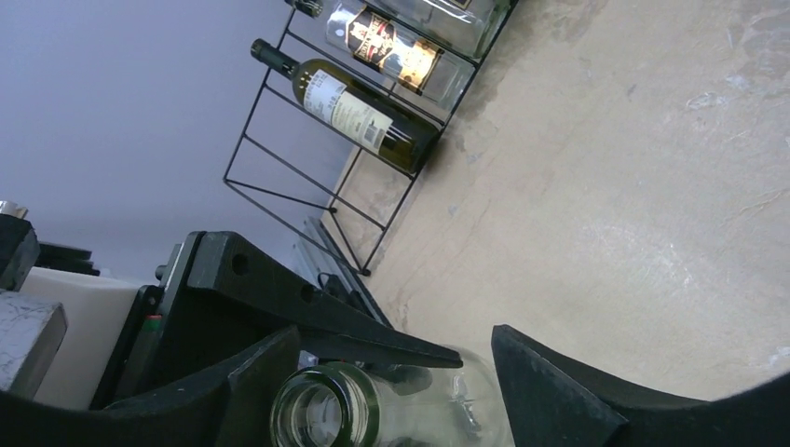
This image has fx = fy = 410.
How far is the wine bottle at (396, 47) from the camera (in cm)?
49.0
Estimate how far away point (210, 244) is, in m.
0.14
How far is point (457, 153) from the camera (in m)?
0.54
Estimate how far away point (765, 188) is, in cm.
27.2
